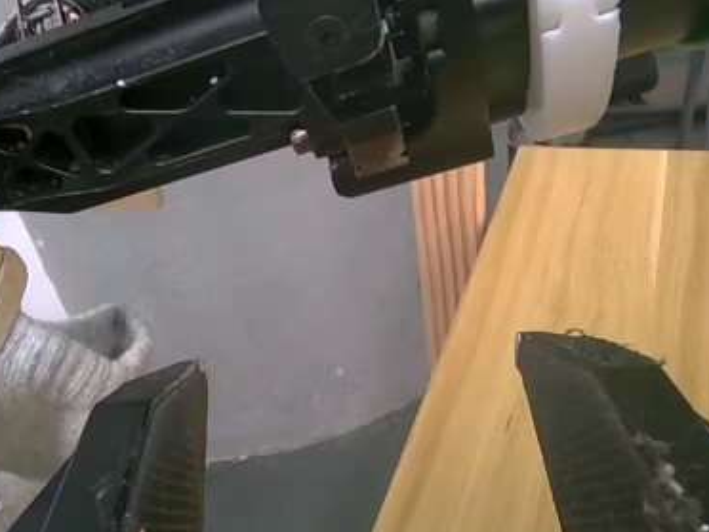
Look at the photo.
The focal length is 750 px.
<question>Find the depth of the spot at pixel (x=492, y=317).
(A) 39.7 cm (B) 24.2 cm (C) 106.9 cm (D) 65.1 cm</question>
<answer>(A)</answer>
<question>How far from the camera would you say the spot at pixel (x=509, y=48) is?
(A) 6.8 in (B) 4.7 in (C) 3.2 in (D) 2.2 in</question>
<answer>(B)</answer>
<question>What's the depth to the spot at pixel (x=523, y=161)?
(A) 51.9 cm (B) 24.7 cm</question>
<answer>(A)</answer>
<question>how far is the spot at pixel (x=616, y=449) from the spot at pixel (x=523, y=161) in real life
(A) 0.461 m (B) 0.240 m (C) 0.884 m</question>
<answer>(A)</answer>
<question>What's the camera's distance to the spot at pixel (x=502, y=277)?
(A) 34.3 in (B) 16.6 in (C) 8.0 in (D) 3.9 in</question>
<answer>(B)</answer>
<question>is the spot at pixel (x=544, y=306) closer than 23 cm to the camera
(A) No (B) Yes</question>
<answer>(A)</answer>
